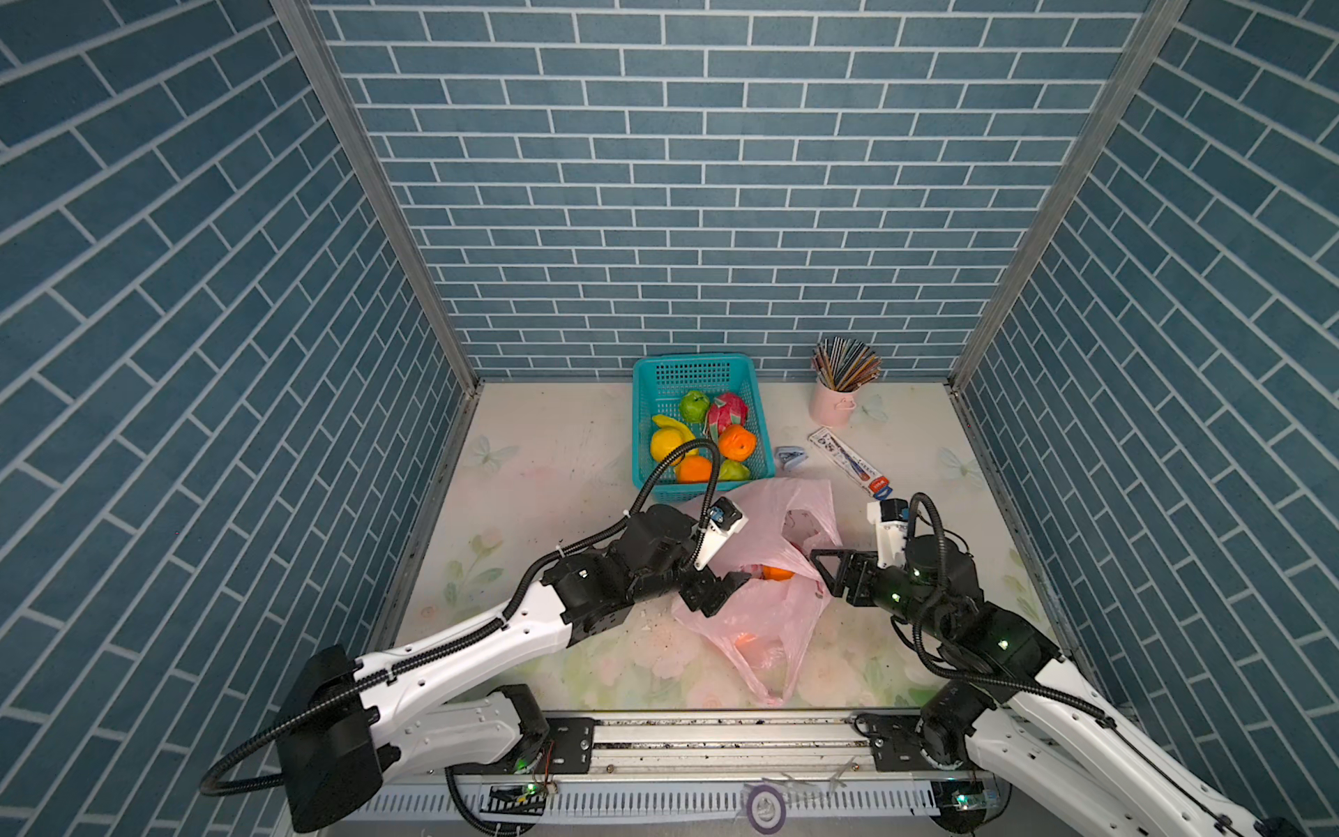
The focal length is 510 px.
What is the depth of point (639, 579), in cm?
56.2
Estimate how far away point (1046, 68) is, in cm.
77.8
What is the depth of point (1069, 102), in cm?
81.9
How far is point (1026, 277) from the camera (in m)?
1.025
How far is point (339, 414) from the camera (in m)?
0.804
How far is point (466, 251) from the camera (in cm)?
101.1
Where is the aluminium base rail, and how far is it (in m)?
(673, 752), 0.759 m
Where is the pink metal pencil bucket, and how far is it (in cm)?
(830, 408), 110.1 cm
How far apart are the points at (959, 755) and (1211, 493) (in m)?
0.466
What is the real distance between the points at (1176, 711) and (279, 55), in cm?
153.6
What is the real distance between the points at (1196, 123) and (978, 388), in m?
0.611
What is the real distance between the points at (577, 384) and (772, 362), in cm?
47.5
